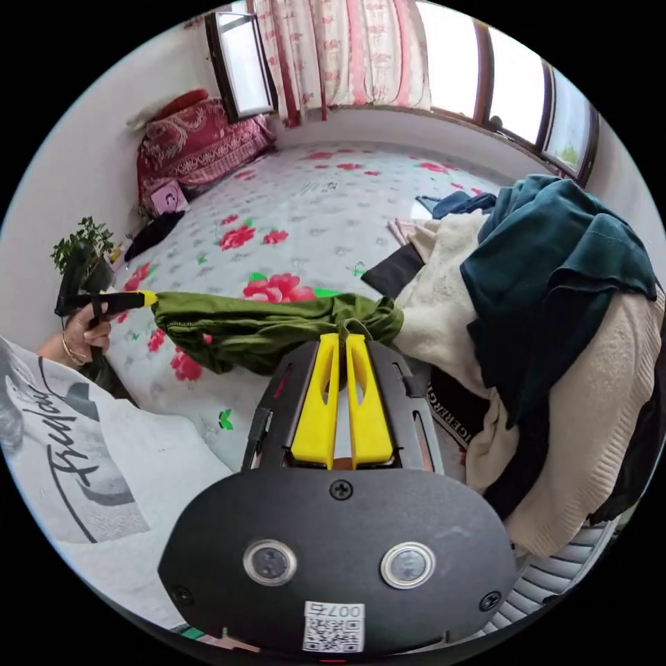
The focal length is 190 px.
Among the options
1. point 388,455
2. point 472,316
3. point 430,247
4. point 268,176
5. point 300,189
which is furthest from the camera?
point 268,176

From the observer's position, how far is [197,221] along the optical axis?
2.223 ft

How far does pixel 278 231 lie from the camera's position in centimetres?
53.2

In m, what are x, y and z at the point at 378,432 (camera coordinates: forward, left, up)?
(0.065, -0.016, -0.033)

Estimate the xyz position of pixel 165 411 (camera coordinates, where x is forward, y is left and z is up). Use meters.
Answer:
(0.298, 0.351, -0.146)

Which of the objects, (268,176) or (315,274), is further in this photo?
(268,176)

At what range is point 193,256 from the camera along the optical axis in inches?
20.99

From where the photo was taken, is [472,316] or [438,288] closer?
[472,316]

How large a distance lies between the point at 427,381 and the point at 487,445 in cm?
15.0

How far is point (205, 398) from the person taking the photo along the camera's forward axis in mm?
311

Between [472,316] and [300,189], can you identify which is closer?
[472,316]

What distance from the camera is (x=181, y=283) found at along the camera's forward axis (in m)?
0.474

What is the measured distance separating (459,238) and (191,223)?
3.529 feet

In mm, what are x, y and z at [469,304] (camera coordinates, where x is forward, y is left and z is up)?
(271, -221, 58)

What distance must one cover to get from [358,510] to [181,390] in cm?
42.8

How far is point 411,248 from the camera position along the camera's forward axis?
0.441 metres

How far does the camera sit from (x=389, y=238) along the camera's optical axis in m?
0.475

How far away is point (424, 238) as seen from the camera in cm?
41.9

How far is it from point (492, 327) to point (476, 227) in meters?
0.293

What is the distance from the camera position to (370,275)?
0.408 meters

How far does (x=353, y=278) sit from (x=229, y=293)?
0.296 m

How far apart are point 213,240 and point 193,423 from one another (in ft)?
1.979

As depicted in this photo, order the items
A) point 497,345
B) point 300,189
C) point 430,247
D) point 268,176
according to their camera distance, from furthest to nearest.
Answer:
1. point 268,176
2. point 300,189
3. point 430,247
4. point 497,345
